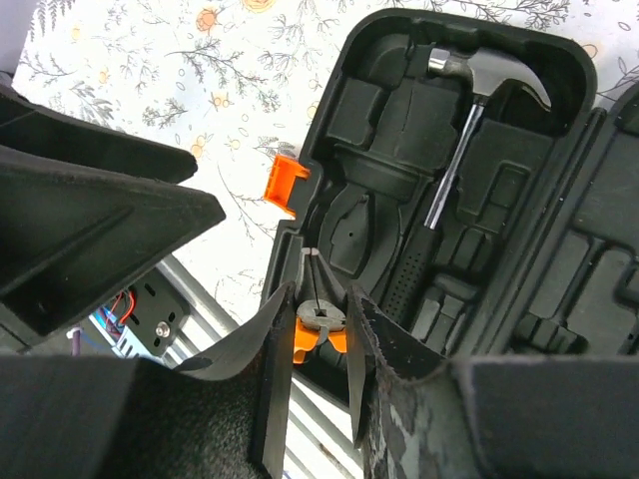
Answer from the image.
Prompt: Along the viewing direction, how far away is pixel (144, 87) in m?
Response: The camera's distance to pixel (144, 87) comes out to 0.356 m.

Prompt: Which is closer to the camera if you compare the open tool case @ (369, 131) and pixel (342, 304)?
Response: From the camera's viewpoint, the closer of the open tool case @ (369, 131) and pixel (342, 304) is pixel (342, 304).

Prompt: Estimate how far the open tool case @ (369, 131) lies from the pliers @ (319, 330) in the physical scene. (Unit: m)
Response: The estimated distance from the open tool case @ (369, 131) to the pliers @ (319, 330) is 0.144 m.

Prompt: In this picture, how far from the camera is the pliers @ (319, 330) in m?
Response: Looking through the camera, the pliers @ (319, 330) are about 0.156 m away.

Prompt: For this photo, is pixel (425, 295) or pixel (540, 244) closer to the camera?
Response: In this photo, of pixel (425, 295) and pixel (540, 244), the one closer to the camera is pixel (540, 244).

